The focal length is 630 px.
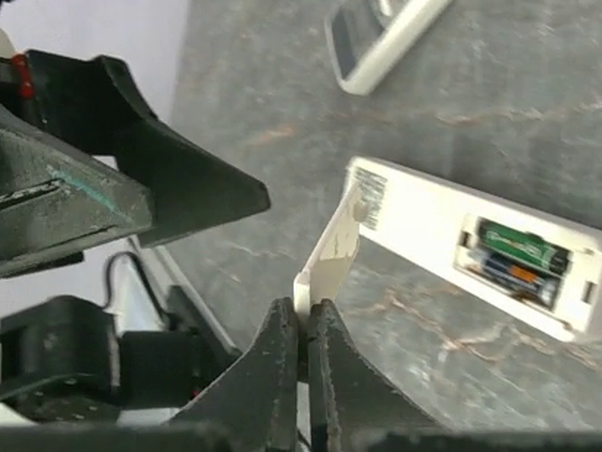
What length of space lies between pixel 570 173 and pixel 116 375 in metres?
0.353

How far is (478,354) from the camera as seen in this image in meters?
0.257

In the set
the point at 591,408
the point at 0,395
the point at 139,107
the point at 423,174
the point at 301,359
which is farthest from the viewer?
the point at 0,395

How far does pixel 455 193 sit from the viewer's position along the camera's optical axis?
0.249 metres

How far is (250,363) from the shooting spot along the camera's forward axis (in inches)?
4.04

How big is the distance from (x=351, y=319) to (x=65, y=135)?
17.2 cm

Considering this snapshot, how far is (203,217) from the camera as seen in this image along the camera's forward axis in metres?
0.305

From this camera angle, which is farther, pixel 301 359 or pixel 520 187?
pixel 520 187

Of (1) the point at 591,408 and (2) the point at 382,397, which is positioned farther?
(1) the point at 591,408

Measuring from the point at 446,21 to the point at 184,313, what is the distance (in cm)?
35.5

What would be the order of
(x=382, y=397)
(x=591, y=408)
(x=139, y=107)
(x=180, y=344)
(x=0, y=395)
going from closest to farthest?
(x=382, y=397) < (x=591, y=408) < (x=139, y=107) < (x=0, y=395) < (x=180, y=344)

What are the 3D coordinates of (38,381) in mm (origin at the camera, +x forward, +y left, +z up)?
(424, 176, -104)

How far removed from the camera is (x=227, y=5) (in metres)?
0.550

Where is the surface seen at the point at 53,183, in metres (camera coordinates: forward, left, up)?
(0.212, 0.082, 0.014)

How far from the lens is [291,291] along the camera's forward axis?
1.328ft

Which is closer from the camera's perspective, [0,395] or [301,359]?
[301,359]

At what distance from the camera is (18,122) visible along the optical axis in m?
0.219

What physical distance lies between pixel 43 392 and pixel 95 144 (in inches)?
8.07

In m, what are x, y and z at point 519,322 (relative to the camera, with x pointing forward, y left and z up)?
(0.240, -0.084, -0.037)

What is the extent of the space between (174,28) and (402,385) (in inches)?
20.26

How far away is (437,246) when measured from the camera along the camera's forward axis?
0.254 metres

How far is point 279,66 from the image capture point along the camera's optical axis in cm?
44.6
